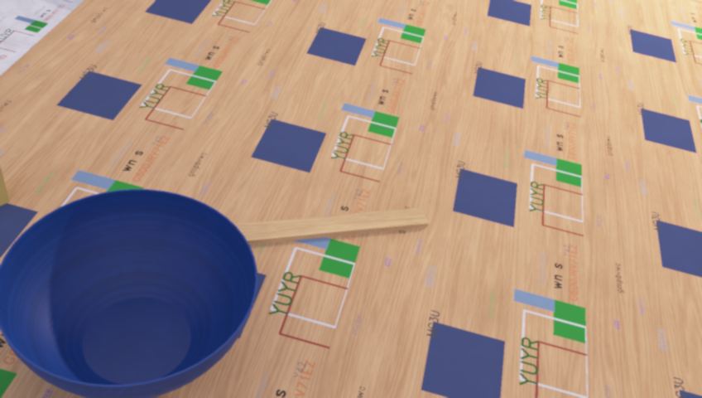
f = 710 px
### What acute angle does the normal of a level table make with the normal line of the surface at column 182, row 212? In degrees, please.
About 75°.

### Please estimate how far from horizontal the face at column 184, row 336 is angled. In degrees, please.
About 0°.

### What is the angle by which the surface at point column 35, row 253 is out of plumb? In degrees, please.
About 19°.

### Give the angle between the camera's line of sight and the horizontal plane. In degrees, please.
About 43°.

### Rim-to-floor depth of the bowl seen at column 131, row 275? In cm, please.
About 7.7 cm.

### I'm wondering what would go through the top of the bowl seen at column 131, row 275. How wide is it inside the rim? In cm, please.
About 17.5 cm.

